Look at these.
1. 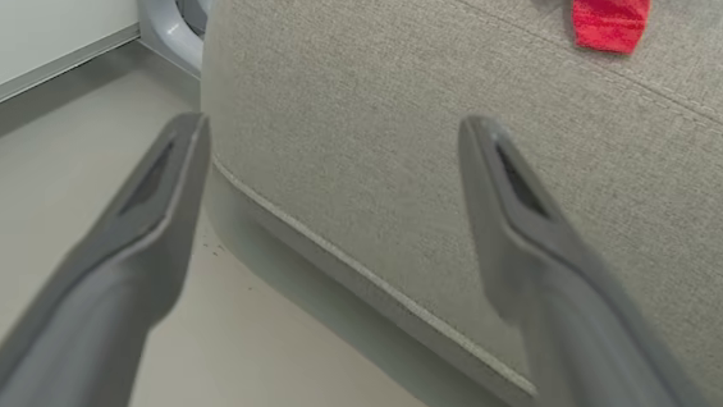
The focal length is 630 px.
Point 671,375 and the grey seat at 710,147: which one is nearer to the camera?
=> point 671,375
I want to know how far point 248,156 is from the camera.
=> approximately 0.476 meters
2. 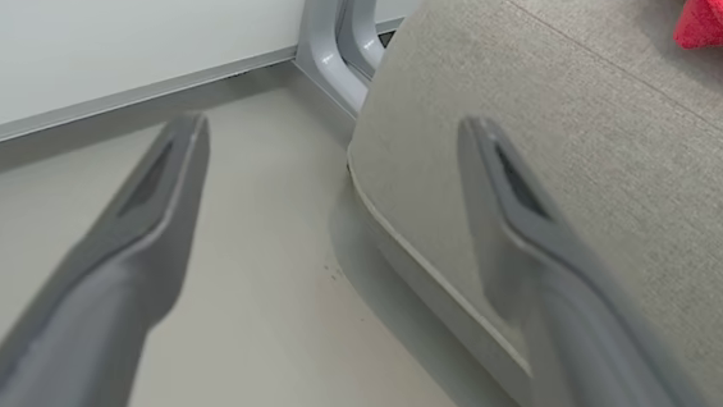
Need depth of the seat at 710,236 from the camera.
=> approximately 0.351 meters
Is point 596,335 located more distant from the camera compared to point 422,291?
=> no
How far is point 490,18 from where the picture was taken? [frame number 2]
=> approximately 0.423 meters
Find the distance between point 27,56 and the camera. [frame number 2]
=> approximately 0.530 meters
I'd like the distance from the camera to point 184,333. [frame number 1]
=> approximately 0.540 meters
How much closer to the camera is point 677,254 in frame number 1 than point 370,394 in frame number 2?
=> 0.235 meters
